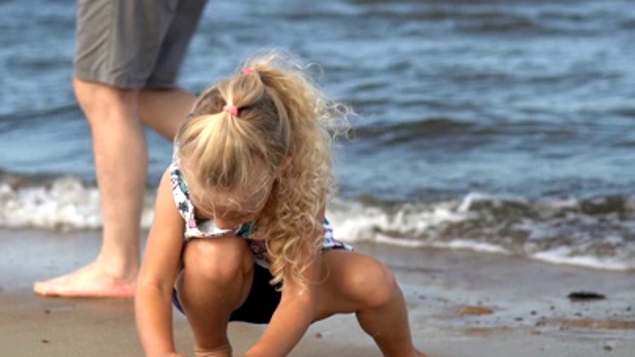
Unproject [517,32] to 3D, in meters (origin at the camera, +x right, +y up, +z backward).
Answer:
(2.07, 1.51, -12.48)

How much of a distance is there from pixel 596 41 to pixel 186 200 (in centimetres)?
937

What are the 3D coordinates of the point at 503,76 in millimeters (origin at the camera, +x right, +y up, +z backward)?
(1396, 766, -9056)

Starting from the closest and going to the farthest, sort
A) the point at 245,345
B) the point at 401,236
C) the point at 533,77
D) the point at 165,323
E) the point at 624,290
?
the point at 165,323 → the point at 245,345 → the point at 624,290 → the point at 401,236 → the point at 533,77

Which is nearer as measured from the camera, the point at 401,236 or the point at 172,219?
the point at 172,219

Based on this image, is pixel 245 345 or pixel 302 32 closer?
pixel 245 345

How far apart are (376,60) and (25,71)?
291 cm

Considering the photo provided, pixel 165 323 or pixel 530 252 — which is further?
pixel 530 252

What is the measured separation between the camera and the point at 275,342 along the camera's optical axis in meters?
2.54

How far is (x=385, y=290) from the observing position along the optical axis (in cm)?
273

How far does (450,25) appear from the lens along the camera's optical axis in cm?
1333

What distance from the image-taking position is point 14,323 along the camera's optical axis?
3.39 meters

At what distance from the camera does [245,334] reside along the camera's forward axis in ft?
11.0

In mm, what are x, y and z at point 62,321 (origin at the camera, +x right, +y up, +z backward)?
(-728, -408, -3427)

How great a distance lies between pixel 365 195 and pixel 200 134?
301 cm

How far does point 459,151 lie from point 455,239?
1852mm

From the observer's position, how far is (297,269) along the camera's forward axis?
257 cm

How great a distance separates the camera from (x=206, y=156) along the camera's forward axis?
2329 millimetres

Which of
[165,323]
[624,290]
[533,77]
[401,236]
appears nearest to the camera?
[165,323]

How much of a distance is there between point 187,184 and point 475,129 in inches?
181

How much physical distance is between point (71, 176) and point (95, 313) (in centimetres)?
234

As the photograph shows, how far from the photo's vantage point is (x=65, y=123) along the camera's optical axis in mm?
7579

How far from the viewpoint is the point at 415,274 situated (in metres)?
4.11
